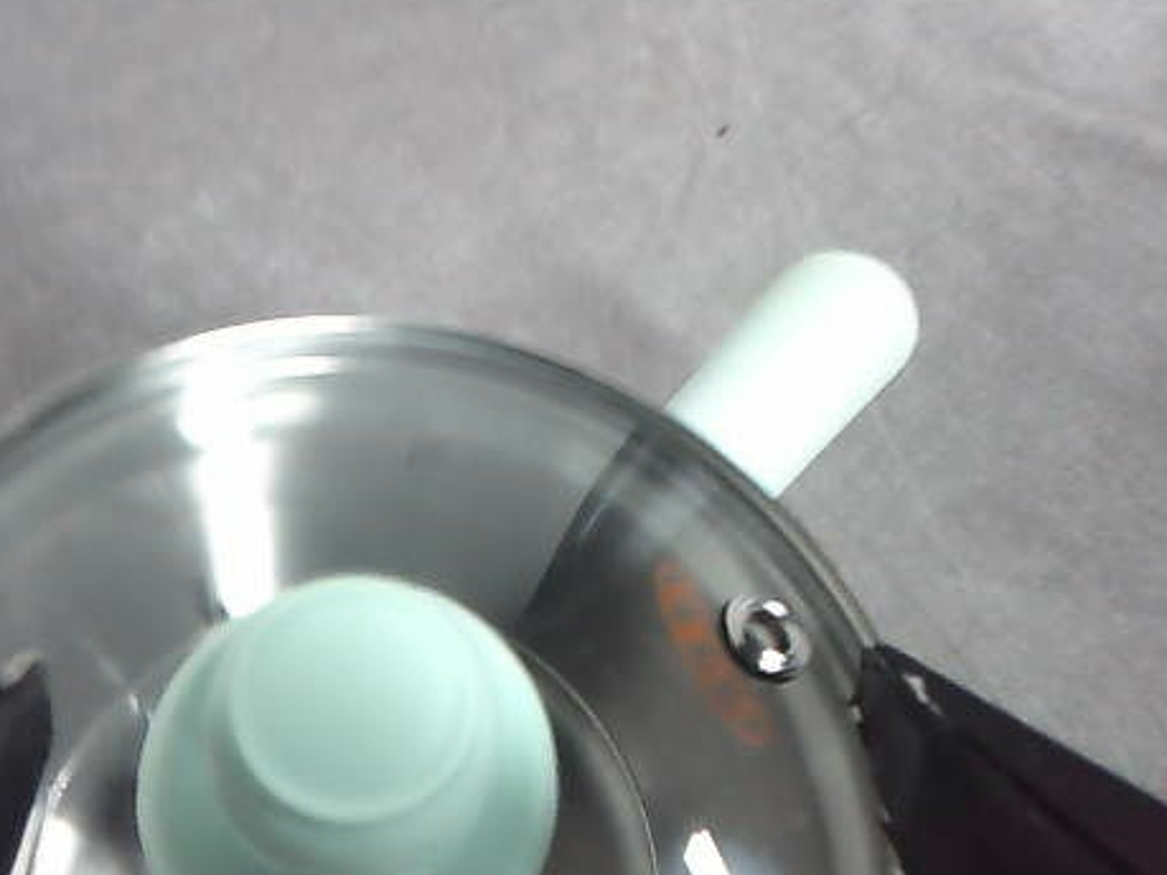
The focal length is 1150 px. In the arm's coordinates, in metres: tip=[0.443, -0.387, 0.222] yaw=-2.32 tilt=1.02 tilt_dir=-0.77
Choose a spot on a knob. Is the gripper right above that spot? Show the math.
Knob: pixel (349, 782)
Going straight down, the gripper lands at: (466, 688)
Gap right in the picture ~ -0.012 m
Gap up in the picture ~ -0.011 m
Picture right, in the arm's axes = (cos(yaw), sin(yaw)) = (cos(-2.32), sin(-2.32)) = (-0.681, -0.732)
Picture up, in the arm's axes = (-sin(yaw), cos(yaw)) = (0.732, -0.681)
Move = gap right * picture right + gap up * picture up = -0.012 * (-0.681, -0.732) + (-0.011) * (0.732, -0.681) = (0.000, 0.016) m
New position = tip + move = (0.443, -0.387) + (0.000, 0.016) = (0.443, -0.371) m
Length of the move = sqrt(0.000**2 + 0.016**2) = 0.016 m
Lined up (within 0.02 m)? 0.016 < 0.02, so yes
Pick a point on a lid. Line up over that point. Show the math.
Lid: pixel (692, 565)
Going straight down, the gripper lands at: (466, 688)
Gap right in the picture ~ 0.037 m
Gap up in the picture ~ 0.040 m
Picture right, in the arm's axes = (cos(yaw), sin(yaw)) = (cos(-2.32), sin(-2.32)) = (-0.681, -0.732)
Picture up, in the arm's axes = (-sin(yaw), cos(yaw)) = (0.732, -0.681)
Move = gap right * picture right + gap up * picture up = 0.037 * (-0.681, -0.732) + 0.040 * (0.732, -0.681) = (0.004, -0.054) m
New position = tip + move = (0.443, -0.387) + (0.004, -0.054) = (0.447, -0.441) m
Length of the move = sqrt(0.004**2 + (-0.054)**2) = 0.054 m
Lined up before the move (within 0.02 m)? 0.054 >= 0.02, so no
